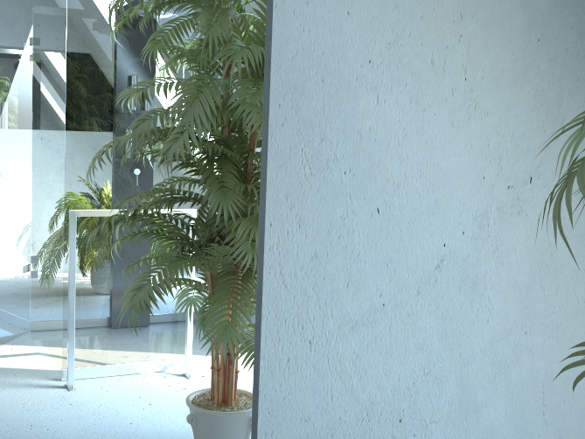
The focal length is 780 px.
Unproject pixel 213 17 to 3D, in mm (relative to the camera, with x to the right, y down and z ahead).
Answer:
(-163, -419, 1592)

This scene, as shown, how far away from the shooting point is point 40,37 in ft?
4.72

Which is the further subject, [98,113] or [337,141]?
[337,141]

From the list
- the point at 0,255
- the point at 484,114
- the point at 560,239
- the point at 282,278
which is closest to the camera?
the point at 0,255

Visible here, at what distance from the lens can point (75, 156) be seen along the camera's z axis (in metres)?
1.49

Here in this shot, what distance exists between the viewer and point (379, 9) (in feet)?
5.75

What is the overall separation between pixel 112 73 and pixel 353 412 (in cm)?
96

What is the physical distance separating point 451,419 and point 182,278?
82 centimetres

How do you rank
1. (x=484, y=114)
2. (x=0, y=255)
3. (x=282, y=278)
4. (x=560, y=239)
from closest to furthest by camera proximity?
(x=0, y=255) → (x=282, y=278) → (x=484, y=114) → (x=560, y=239)

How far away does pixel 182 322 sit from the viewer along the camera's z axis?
5.37 ft

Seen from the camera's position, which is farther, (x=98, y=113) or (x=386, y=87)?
(x=386, y=87)

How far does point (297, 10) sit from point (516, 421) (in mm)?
1208

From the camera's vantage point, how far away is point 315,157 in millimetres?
1721

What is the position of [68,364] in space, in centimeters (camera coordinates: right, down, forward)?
(-45, 29, 153)

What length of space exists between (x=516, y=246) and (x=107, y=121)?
1092 mm

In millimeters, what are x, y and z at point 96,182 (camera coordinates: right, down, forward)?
(-389, -74, 1517)

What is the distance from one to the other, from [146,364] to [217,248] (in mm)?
284

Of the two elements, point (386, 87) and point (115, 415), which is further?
point (386, 87)

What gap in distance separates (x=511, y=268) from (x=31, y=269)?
1.19 meters

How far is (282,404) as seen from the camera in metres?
1.75

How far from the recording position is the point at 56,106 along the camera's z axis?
1.47m

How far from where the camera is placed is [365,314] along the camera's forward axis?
183 cm

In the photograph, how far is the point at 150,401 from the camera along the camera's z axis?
1.62 m
